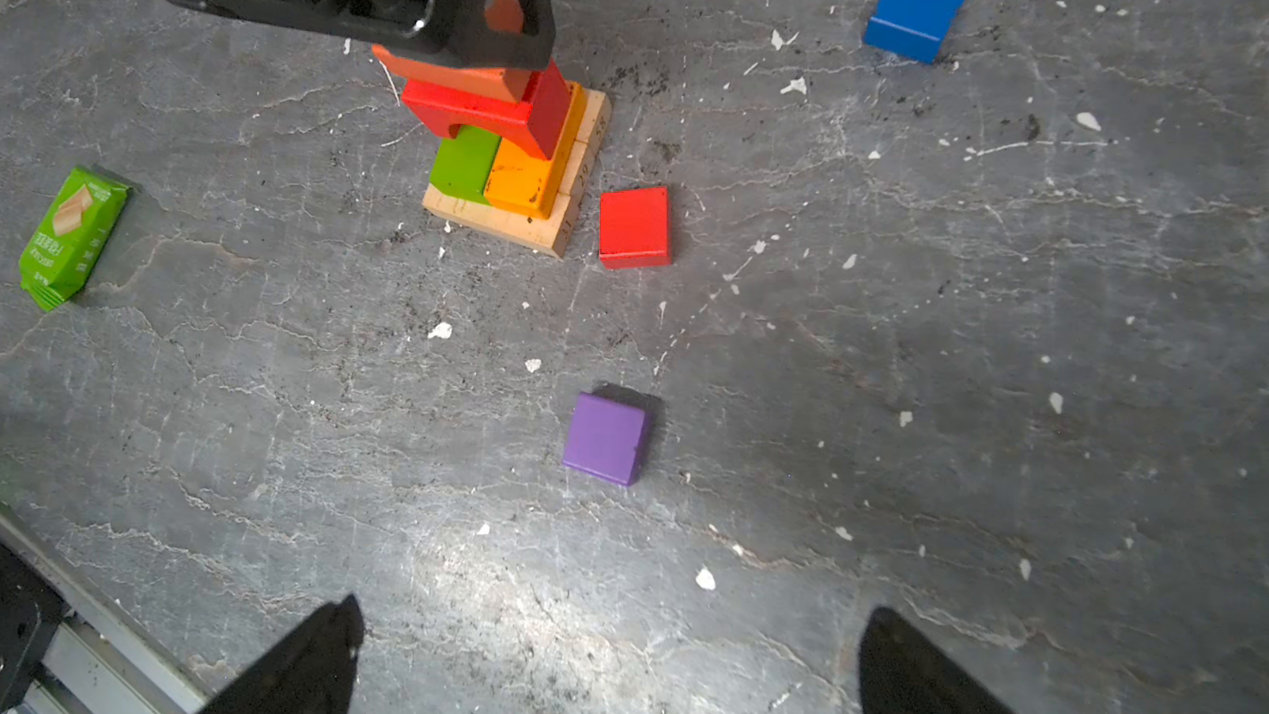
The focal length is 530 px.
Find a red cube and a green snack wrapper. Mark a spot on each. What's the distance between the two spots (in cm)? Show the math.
Red cube: pixel (632, 212), depth ~ 23.3 cm
Green snack wrapper: pixel (68, 241), depth ~ 32.3 cm
Gap in the image plane ~ 33.8 cm
Depth gap = 32.3 - 23.3 = 9.0 cm
Straight-line distance = sqrt(gap in the image plane**2 + depth gap**2) = sqrt(33.8**2 + 9.0**2) = 35.0 cm
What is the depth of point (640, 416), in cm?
21.5
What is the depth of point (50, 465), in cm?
31.3
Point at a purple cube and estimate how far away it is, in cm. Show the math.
Position in the image: (606, 432)
Opposite edges: (569, 429), (638, 449)
Apparent size = sqrt((638 - 569)**2 + (449 - 429)**2) = 72 px
Actual size ~ 3.0 cm
Distance = focal length * actual size / apparent size = 530 * 3.0 / 72 = 22.1 cm
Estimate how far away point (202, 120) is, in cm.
33.6
